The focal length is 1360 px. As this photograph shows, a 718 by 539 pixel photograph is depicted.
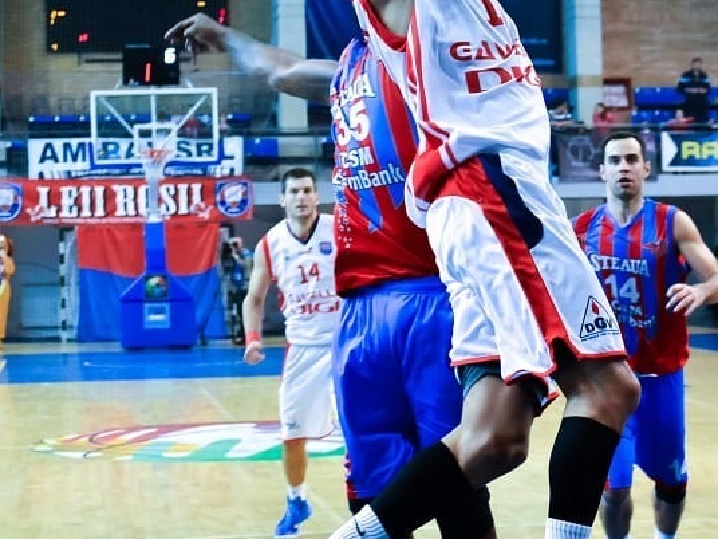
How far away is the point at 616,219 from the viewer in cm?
584

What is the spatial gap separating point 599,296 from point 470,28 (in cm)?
75

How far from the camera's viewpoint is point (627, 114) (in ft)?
87.1

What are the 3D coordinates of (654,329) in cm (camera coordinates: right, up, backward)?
(123, -25, -560)

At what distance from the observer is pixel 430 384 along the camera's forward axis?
3.79 metres

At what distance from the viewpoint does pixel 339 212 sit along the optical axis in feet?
13.5

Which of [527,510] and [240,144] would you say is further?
[240,144]

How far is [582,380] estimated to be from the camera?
128 inches

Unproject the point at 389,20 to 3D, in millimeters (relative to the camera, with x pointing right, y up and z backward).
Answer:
(78, 646, -3530)

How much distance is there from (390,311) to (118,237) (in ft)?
61.7

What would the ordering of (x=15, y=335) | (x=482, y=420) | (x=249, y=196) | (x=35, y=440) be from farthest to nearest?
(x=15, y=335)
(x=249, y=196)
(x=35, y=440)
(x=482, y=420)

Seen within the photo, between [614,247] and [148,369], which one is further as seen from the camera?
[148,369]

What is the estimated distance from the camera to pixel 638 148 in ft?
19.0

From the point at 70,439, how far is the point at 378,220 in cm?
751

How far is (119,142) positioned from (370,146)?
727 inches

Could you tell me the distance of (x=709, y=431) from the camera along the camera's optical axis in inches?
419

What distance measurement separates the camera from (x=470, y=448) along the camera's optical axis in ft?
10.6

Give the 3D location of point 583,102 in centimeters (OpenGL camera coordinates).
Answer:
(443, 329, -2662)

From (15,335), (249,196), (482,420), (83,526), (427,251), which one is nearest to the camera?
(482,420)

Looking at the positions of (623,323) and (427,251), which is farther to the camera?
(623,323)

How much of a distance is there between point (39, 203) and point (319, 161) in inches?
199

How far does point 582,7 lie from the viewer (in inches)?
1049

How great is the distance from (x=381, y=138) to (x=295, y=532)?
351 cm
